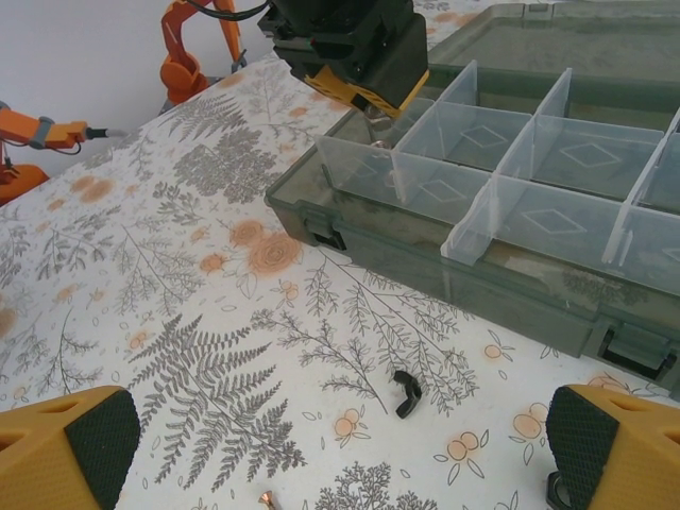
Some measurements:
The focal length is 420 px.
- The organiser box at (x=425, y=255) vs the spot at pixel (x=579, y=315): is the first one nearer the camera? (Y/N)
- N
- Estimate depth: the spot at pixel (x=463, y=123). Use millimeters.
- 311 millimeters
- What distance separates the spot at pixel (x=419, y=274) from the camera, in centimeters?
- 25.6 centimeters
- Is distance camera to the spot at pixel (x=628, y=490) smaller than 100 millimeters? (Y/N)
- Y
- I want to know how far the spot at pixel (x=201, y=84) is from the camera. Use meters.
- 0.665 meters
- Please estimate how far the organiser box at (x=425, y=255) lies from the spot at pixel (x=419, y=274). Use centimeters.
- 2.3 centimeters
